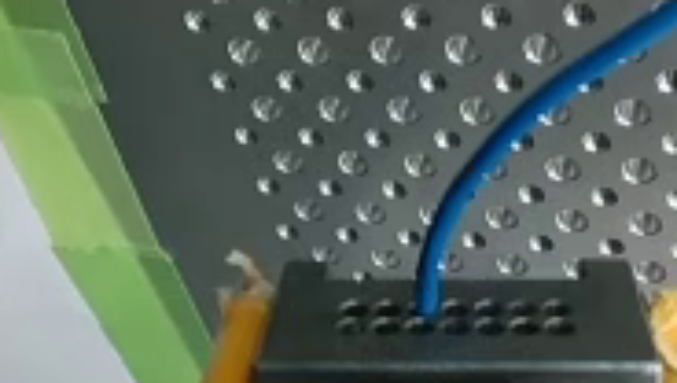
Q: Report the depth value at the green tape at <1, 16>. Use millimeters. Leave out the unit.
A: 315
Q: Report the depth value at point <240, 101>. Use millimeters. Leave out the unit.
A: 309
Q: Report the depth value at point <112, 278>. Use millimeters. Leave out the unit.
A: 394
